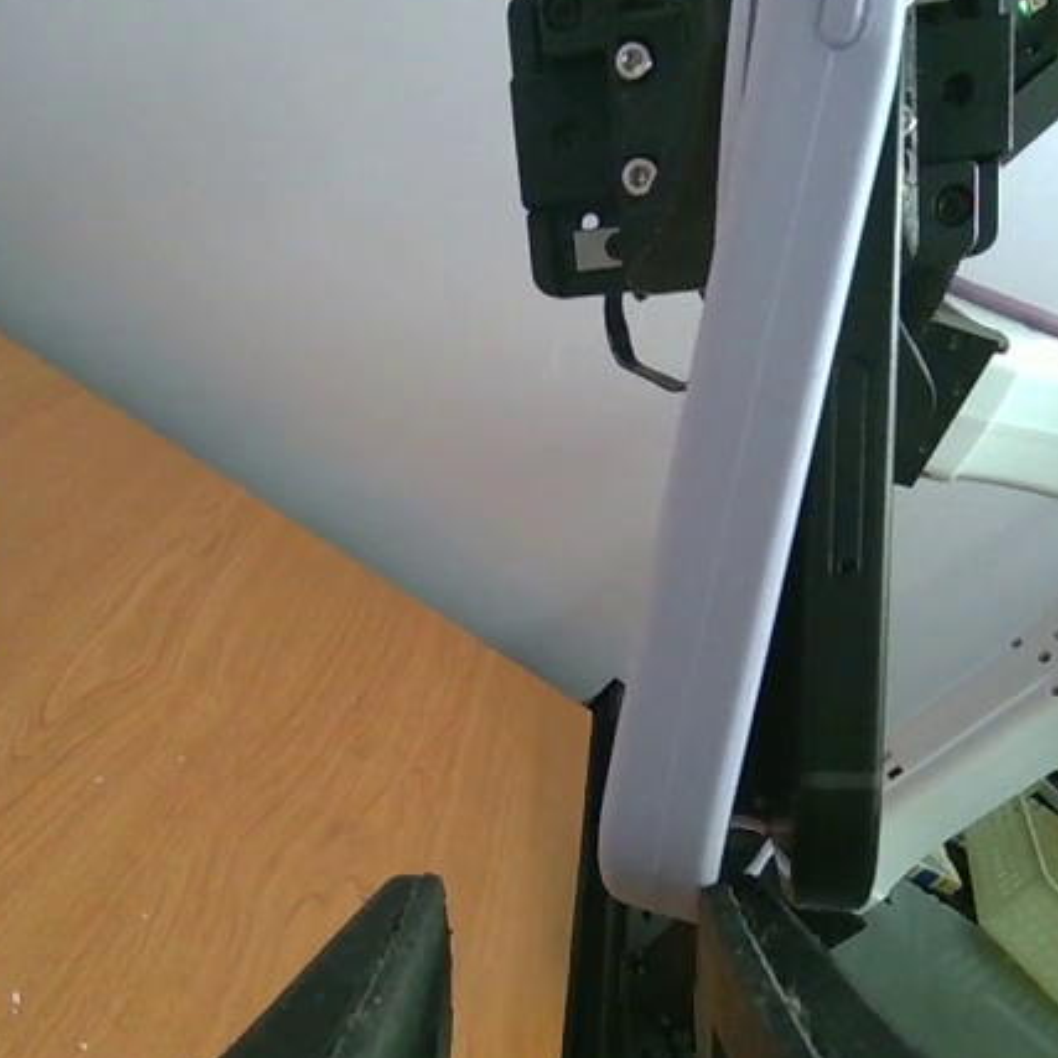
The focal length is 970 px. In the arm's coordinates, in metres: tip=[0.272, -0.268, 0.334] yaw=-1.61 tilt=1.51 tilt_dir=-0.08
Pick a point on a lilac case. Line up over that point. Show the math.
Lilac case: pixel (761, 479)
Going straight down, the gripper lands at: (568, 934)
Gap right in the image ≈ -0.011 m (as if seen from straight overhead; perspective puts the point's pixel right of the landing spot)
Gap up in the image ≈ 0.011 m
Image right, in the arm's axes = (cos(yaw), sin(yaw)) = (cos(-1.61), sin(-1.61)) = (-0.039, -0.999)
Image up, in the arm's axes = (-sin(yaw), cos(yaw)) = (0.999, -0.039)
Move = gap right · image right + gap up · image up = -0.011 · (-0.039, -0.999) + 0.011 · (0.999, -0.039) = (0.011, 0.011) m
Target = tip + move = (0.272, -0.268) + (0.011, 0.011) = (0.283, -0.257) m
Length of the move = √(0.011² + 0.011²) = 0.016 m
Lined up before moving (within 0.02 m)? 0.016 < 0.02, so yes
